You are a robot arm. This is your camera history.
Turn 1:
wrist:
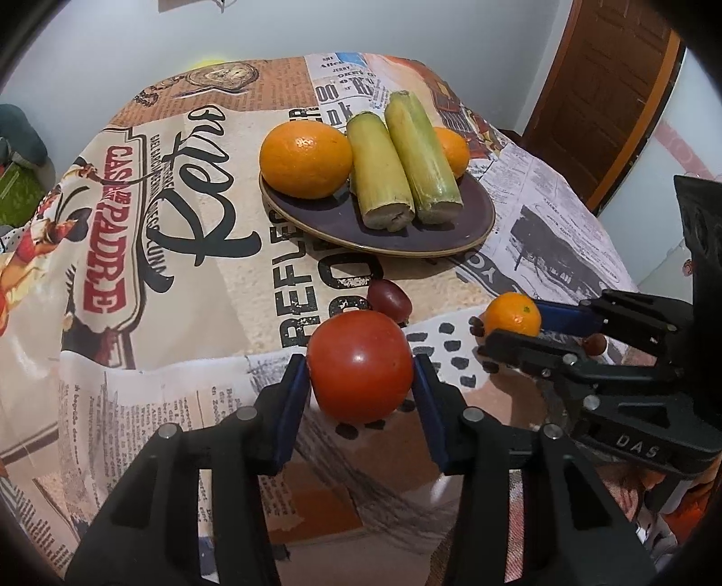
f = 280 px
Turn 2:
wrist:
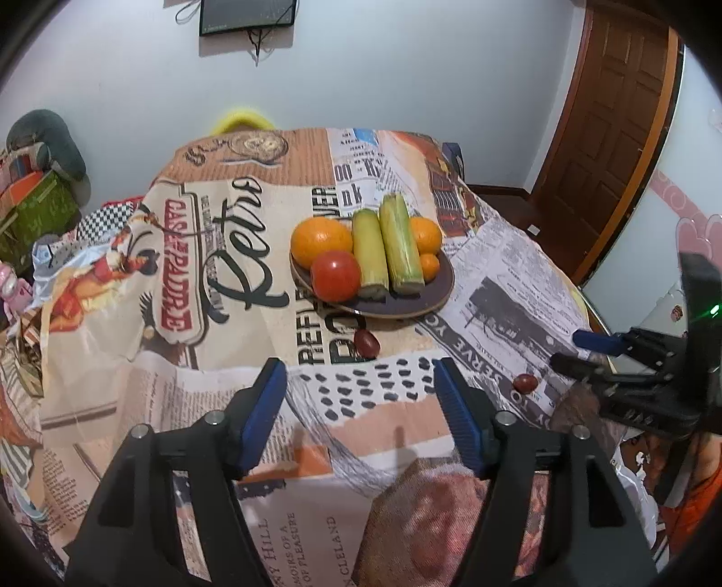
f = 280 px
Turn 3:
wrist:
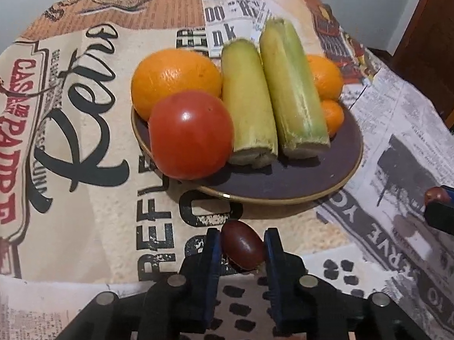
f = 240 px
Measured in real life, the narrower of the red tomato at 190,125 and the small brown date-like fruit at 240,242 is the small brown date-like fruit.
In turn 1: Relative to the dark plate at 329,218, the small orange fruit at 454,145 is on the right in the image.
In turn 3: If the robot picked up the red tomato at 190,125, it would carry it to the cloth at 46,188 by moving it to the left in the frame.
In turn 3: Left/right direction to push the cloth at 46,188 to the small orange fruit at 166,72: right.
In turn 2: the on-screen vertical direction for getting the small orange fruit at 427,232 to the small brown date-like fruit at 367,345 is down
